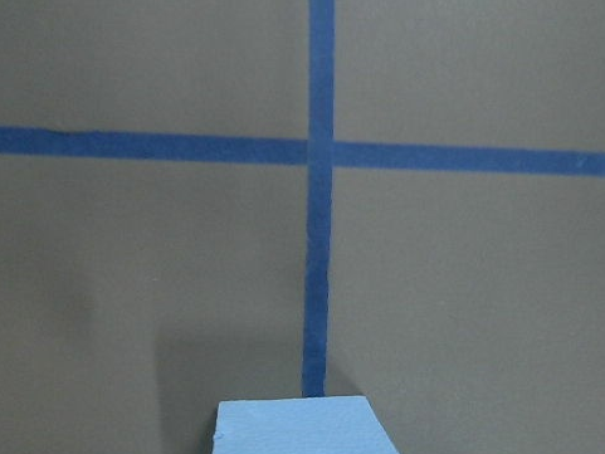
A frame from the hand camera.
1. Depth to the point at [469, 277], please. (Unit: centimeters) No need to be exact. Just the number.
25
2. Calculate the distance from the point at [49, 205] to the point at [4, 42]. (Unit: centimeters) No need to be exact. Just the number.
6
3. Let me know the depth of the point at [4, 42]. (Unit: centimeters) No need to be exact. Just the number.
22
